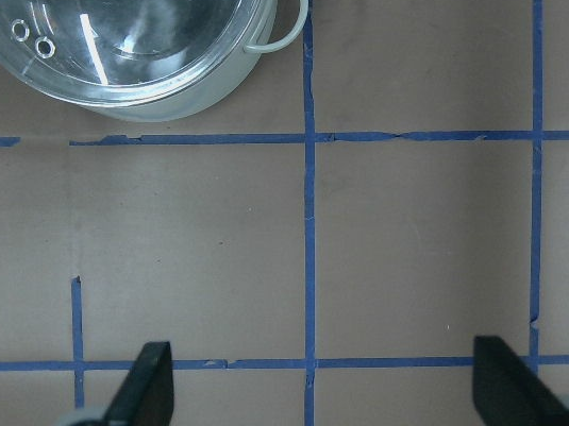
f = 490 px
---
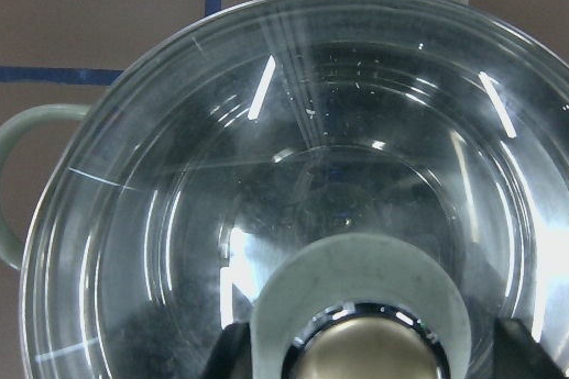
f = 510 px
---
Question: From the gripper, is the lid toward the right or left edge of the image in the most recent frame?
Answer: right

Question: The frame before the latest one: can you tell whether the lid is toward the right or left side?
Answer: left

